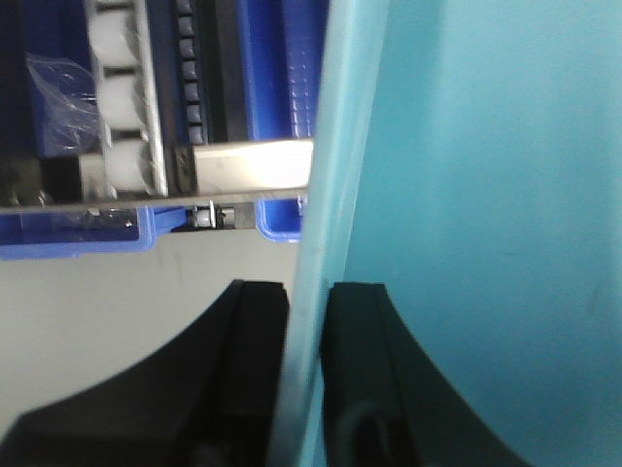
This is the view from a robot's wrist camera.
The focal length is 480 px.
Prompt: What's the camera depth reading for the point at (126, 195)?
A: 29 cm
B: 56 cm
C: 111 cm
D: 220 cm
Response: A

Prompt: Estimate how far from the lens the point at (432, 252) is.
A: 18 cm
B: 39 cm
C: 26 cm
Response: A

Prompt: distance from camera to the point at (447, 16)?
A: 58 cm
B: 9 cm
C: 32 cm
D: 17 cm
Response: D

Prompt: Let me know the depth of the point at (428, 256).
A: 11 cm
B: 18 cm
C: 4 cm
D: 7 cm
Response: B

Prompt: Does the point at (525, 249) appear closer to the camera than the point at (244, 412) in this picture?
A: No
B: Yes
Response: A

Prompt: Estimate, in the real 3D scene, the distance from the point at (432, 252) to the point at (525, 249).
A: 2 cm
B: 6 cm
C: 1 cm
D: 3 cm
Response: D

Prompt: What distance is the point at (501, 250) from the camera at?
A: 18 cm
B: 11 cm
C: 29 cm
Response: A

